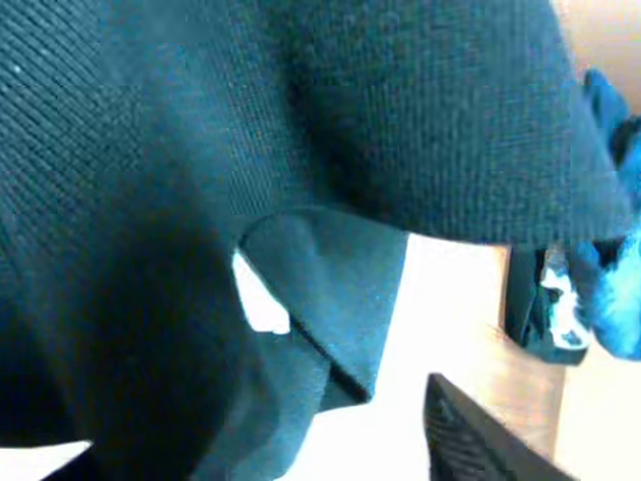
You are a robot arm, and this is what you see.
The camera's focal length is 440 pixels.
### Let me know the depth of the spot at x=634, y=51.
It's 21.5 inches away.

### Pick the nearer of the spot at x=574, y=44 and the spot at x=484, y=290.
The spot at x=484, y=290, it seems.

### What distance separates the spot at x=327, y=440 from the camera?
Depth: 9.2 inches.

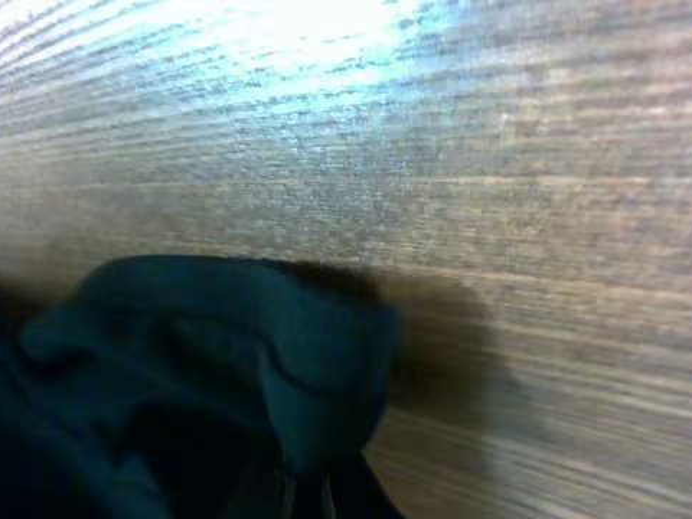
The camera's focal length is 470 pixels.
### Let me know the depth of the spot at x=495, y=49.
It's 2.3 inches away.

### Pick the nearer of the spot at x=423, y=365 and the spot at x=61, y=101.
The spot at x=423, y=365, it seems.

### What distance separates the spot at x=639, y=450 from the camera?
Depth: 2.9 inches.

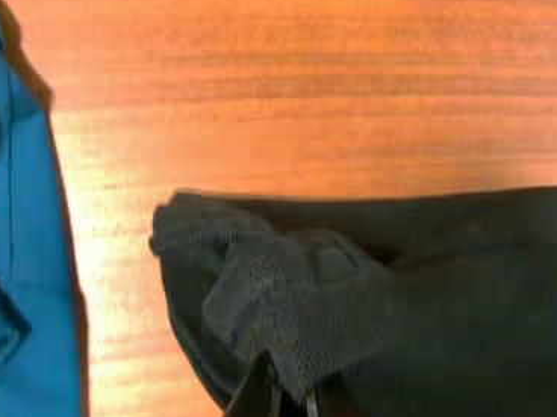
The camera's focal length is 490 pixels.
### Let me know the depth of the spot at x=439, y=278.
It's 9.8 inches away.

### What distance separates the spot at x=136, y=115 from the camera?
Depth: 11.1 inches.

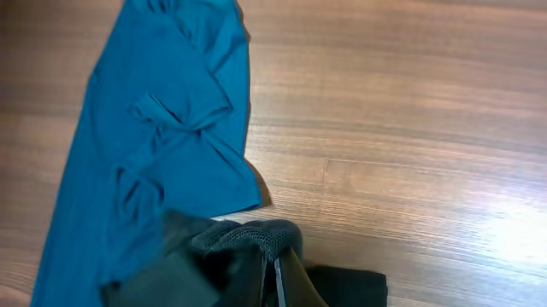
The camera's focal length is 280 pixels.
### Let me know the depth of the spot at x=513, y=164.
It's 15.8 inches away.

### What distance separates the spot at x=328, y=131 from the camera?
Depth: 16.9 inches.

